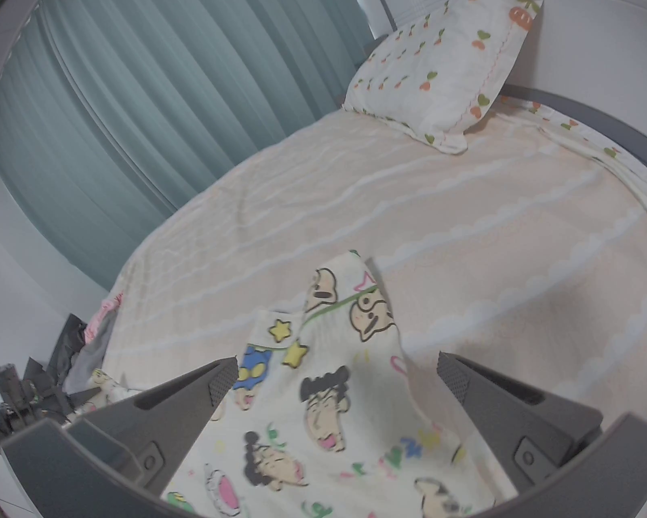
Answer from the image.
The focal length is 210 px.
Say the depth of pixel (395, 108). 37.5 cm
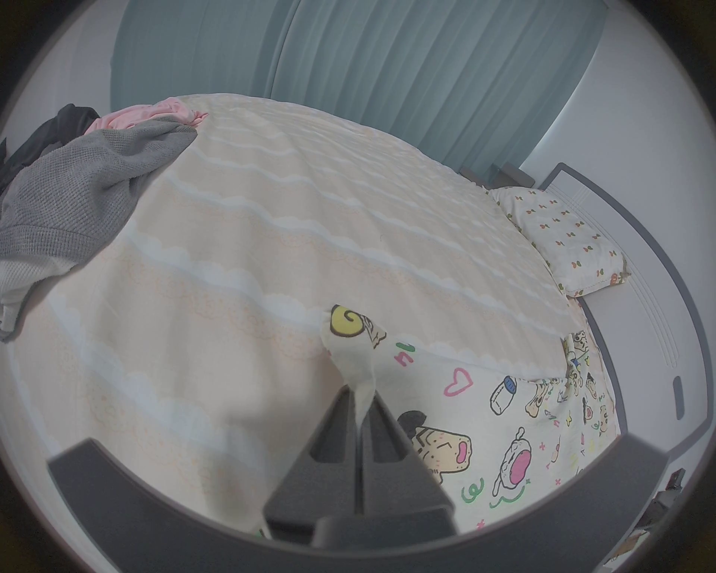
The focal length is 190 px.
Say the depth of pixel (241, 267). 11.2 cm
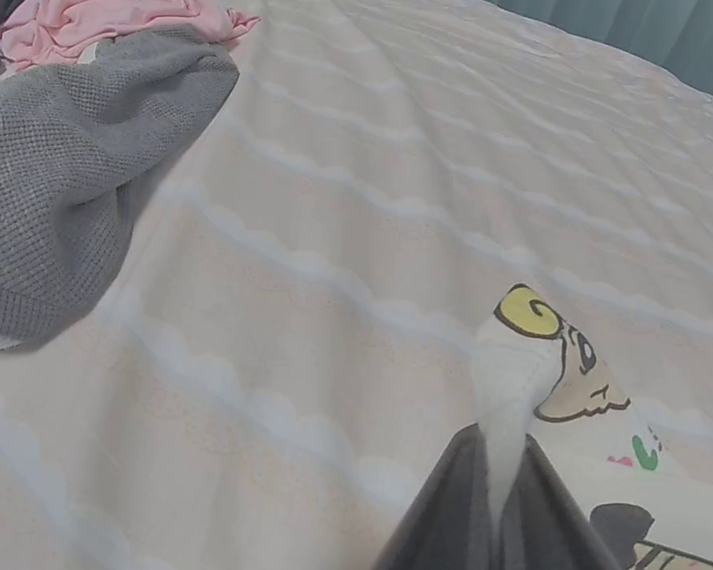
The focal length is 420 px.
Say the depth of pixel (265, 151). 29.4 cm
